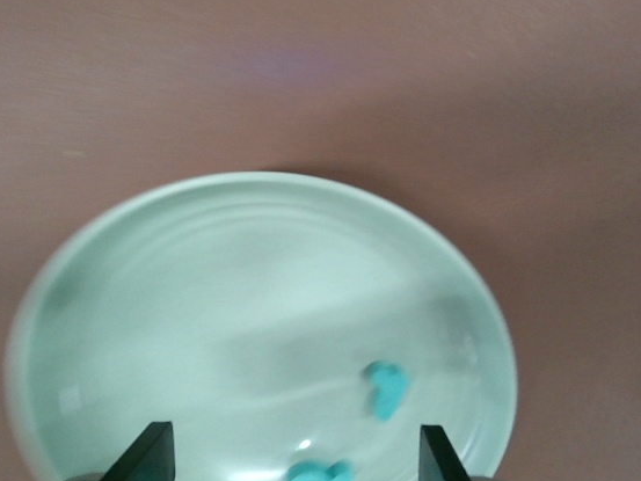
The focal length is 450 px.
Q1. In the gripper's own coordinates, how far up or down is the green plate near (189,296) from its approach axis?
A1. Up by 48 millimeters.

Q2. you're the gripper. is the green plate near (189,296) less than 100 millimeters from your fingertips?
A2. Yes.

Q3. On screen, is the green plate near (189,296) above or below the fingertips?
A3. Above.

